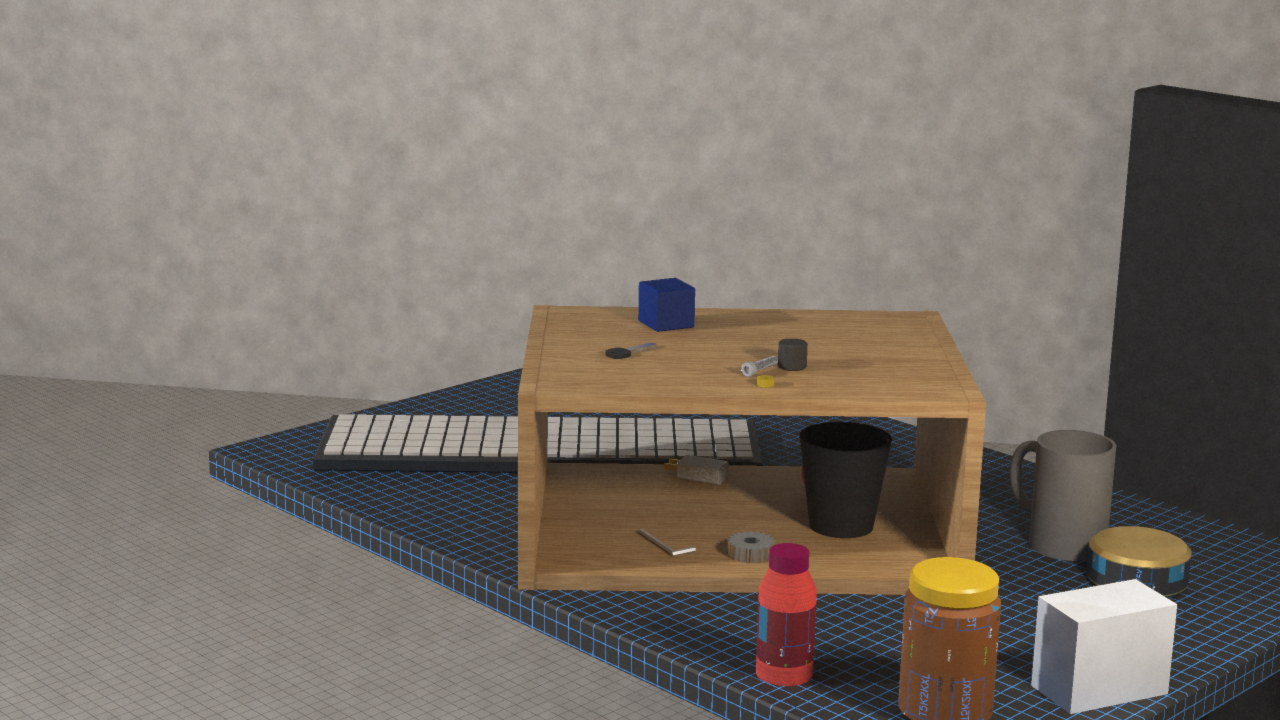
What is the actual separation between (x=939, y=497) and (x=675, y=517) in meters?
0.235

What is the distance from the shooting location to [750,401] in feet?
5.377

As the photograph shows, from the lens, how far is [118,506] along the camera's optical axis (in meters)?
4.040

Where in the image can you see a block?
[1103, 645]

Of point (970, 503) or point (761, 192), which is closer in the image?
point (970, 503)

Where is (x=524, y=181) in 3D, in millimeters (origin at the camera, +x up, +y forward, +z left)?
(397, 4496, 257)

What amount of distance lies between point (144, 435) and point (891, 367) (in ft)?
9.913

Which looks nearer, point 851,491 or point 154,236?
point 851,491

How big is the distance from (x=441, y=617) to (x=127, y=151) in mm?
1640

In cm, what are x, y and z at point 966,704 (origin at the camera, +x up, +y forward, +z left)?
(-24.7, 144.5, -23.4)

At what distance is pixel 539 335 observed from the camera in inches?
70.86

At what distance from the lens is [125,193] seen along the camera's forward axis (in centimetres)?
465.9

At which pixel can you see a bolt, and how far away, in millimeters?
(758, 365), 1699 millimeters

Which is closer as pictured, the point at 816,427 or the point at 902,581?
the point at 902,581

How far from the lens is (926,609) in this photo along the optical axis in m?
1.434

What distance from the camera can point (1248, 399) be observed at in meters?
3.020

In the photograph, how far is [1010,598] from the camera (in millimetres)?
1686

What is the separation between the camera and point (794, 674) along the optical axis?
4.993ft

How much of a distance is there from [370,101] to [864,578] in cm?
301.8
